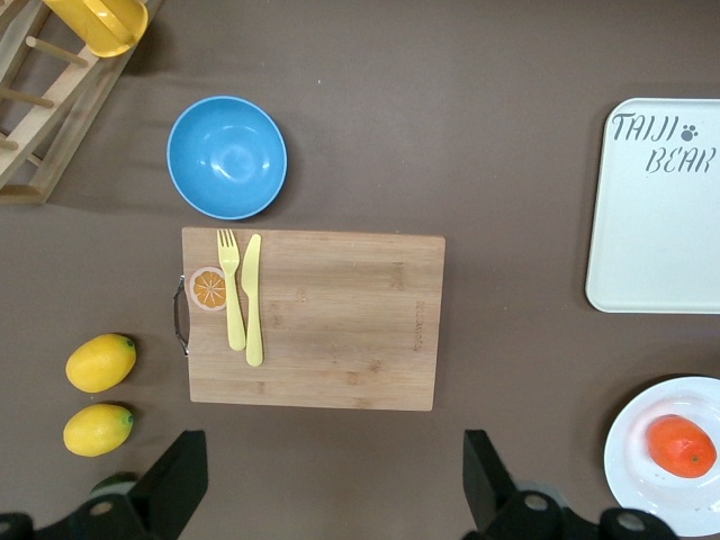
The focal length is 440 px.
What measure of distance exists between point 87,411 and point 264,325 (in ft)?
0.856

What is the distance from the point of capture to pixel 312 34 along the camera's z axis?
0.509 metres

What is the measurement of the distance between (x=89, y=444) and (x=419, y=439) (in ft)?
1.418

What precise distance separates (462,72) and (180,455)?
51.5cm

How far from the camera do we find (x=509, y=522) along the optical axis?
96 millimetres

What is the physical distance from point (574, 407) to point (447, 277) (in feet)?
0.855

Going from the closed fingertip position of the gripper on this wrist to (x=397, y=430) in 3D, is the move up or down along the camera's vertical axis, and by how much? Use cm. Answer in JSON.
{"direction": "down", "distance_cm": 15.4}

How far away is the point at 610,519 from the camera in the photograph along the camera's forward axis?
9.6cm

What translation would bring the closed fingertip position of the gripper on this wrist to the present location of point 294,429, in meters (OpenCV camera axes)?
(-0.086, 0.153, 0.442)

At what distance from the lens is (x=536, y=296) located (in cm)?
56.8

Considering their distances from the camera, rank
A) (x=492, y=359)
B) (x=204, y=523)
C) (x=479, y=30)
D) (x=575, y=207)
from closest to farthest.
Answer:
1. (x=479, y=30)
2. (x=575, y=207)
3. (x=492, y=359)
4. (x=204, y=523)

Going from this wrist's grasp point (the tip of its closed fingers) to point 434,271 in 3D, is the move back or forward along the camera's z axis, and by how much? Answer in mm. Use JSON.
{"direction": "forward", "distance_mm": 386}

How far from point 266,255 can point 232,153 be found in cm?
13.0

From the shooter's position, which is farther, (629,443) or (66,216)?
(629,443)

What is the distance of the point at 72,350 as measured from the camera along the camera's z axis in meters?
0.587

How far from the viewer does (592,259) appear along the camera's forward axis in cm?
55.2

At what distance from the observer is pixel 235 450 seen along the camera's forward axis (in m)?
0.614

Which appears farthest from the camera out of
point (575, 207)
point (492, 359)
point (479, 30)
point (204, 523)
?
point (204, 523)

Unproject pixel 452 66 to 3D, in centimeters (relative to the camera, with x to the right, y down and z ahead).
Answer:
(10.6, -24.7, 51.4)

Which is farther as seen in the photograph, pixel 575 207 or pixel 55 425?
pixel 55 425

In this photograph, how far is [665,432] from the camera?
22.84 inches

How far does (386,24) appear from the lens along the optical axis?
50.6 centimetres

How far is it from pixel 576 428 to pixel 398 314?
11.98 inches

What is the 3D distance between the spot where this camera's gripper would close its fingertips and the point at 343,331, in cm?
40.3

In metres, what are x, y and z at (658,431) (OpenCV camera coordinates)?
(0.402, 0.213, 0.588)

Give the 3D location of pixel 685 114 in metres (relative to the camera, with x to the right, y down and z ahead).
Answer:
(0.387, -0.193, 0.520)

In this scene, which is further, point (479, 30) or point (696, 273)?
point (696, 273)
